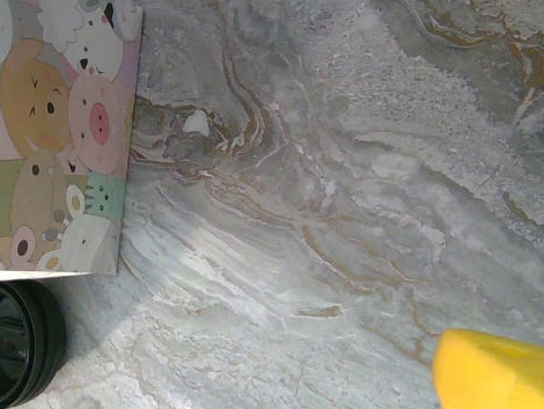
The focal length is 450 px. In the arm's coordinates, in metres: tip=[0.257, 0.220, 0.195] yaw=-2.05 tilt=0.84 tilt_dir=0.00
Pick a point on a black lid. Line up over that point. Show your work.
Black lid: pixel (16, 319)
Going straight down, the gripper lands at: (362, 325)
Gap right in the image ≈ -0.235 m
Gap up in the image ≈ 0.005 m
Image right, in the arm's axes = (cos(yaw), sin(yaw)) = (cos(-2.05), sin(-2.05)) = (-0.461, -0.887)
Image up, in the arm's axes = (-sin(yaw), cos(yaw)) = (0.887, -0.461)
Move = gap right × image right + gap up × image up = -0.235 × (-0.461, -0.887) + 0.005 × (0.887, -0.461) = (0.113, 0.206) m
Target = tip + move = (0.257, 0.220) + (0.113, 0.206) = (0.370, 0.426) m
Length of the move = √(0.113² + 0.206²) = 0.235 m
Already lined up (within 0.02 m)? 0.235 ≥ 0.02, so no
